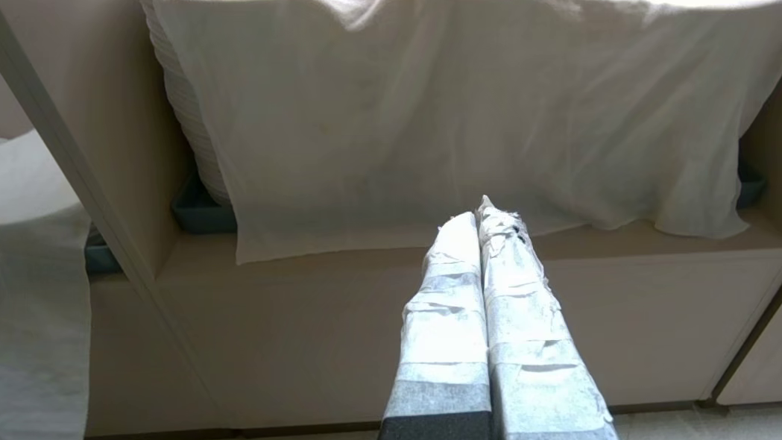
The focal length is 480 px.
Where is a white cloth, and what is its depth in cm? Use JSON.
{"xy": [402, 96], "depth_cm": 55.6}
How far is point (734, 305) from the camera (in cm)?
68.2
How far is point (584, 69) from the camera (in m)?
0.546
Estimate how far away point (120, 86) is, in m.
0.536
